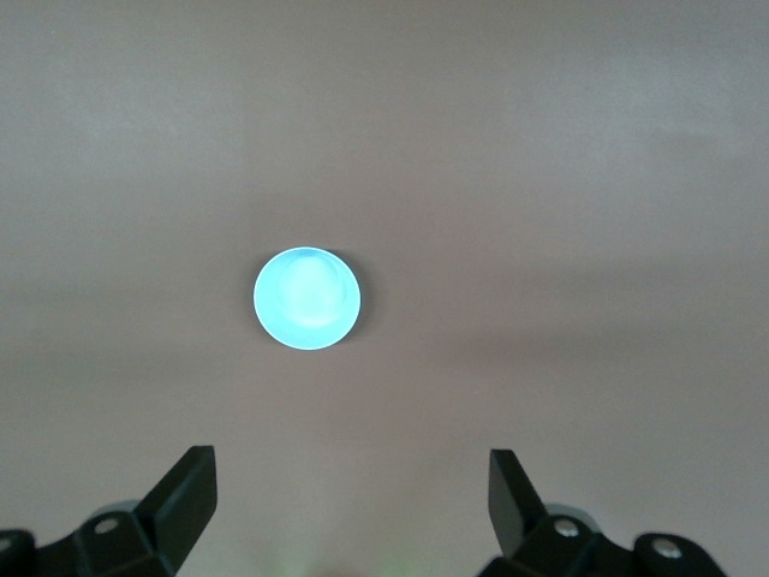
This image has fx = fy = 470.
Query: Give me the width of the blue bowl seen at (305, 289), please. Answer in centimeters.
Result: Just about 12.2 centimeters.
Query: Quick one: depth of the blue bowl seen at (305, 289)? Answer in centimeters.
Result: It's 56.3 centimeters away.
